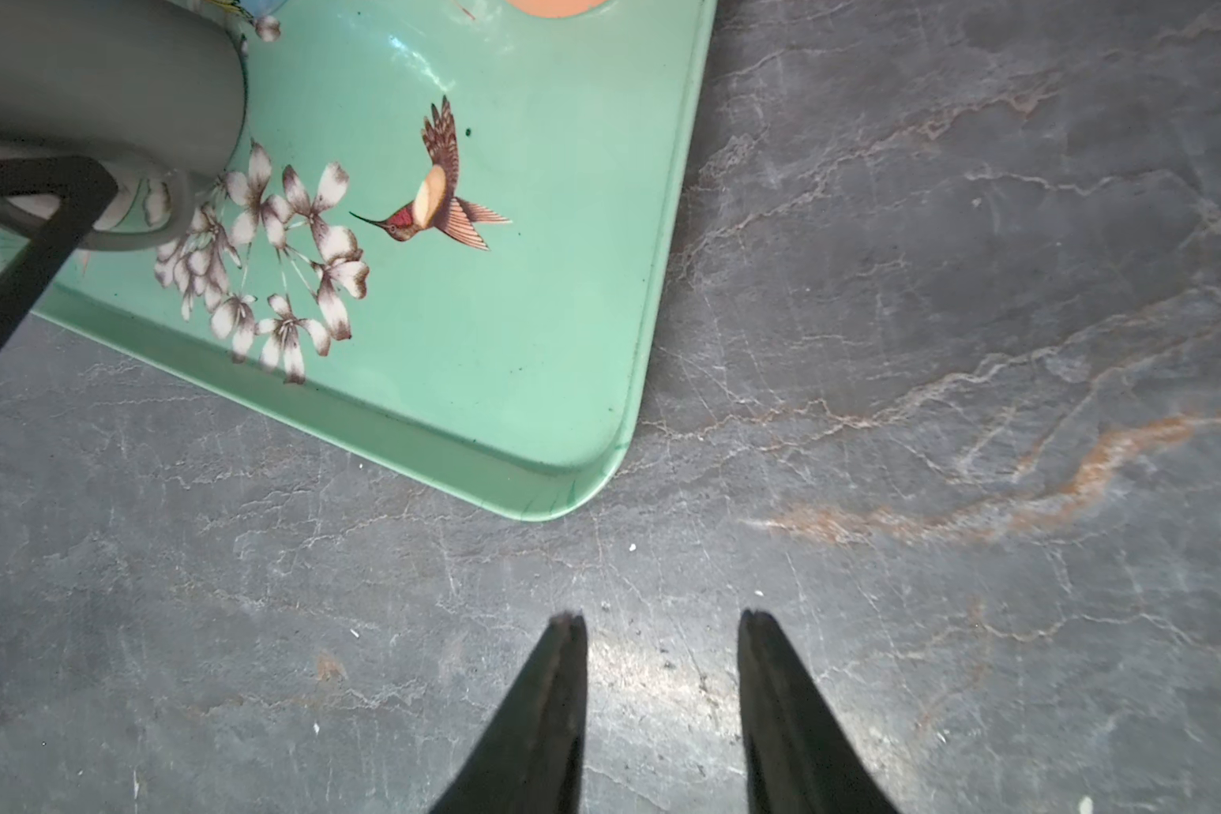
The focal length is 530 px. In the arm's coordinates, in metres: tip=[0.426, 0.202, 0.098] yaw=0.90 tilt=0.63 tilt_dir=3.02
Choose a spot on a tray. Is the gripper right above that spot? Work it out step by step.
Tray: pixel (494, 374)
Where the gripper would land: (758, 518)
Gap right in the image ≈ -0.104 m
Gap up in the image ≈ 0.044 m
Image right, in the arm's axes = (cos(yaw), sin(yaw)) = (cos(0.90), sin(0.90)) = (0.622, 0.783)
Image up, in the arm's axes = (-sin(yaw), cos(yaw)) = (-0.783, 0.622)
Move = gap right · image right + gap up · image up = -0.104 · (0.622, 0.783) + 0.044 · (-0.783, 0.622) = (-0.099, -0.054) m
Target = tip + move = (0.426, 0.202) + (-0.099, -0.054) = (0.327, 0.148) m
Distance to move = √((-0.099)² + (-0.054)²) = 0.113 m
Lined up (within 0.02 m)? 0.113 ≥ 0.02, so no
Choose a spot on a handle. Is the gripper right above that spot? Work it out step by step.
Handle: pixel (164, 229)
Where the gripper would land: (758, 518)
Gap right in the image ≈ -0.304 m
Gap up in the image ≈ 0.113 m
Image right, in the arm's axes = (cos(yaw), sin(yaw)) = (cos(0.90), sin(0.90)) = (0.622, 0.783)
Image up, in the arm's axes = (-sin(yaw), cos(yaw)) = (-0.783, 0.622)
Move = gap right · image right + gap up · image up = -0.304 · (0.622, 0.783) + 0.113 · (-0.783, 0.622) = (-0.278, -0.168) m
Target = tip + move = (0.426, 0.202) + (-0.278, -0.168) = (0.148, 0.034) m
Distance to move = √((-0.278)² + (-0.168)²) = 0.325 m
Lined up (within 0.02 m)? 0.325 ≥ 0.02, so no
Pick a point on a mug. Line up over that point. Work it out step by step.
Mug: pixel (77, 56)
Where the gripper would land: (758, 518)
Gap right in the image ≈ -0.261 m
Gap up in the image ≈ 0.162 m
Image right, in the arm's axes = (cos(yaw), sin(yaw)) = (cos(0.90), sin(0.90)) = (0.622, 0.783)
Image up, in the arm's axes = (-sin(yaw), cos(yaw)) = (-0.783, 0.622)
Move = gap right · image right + gap up · image up = -0.261 · (0.622, 0.783) + 0.162 · (-0.783, 0.622) = (-0.289, -0.104) m
Target = tip + move = (0.426, 0.202) + (-0.289, -0.104) = (0.137, 0.098) m
Distance to move = √((-0.289)² + (-0.104)²) = 0.307 m
Lined up before moving (within 0.02 m)? 0.307 ≥ 0.02, so no
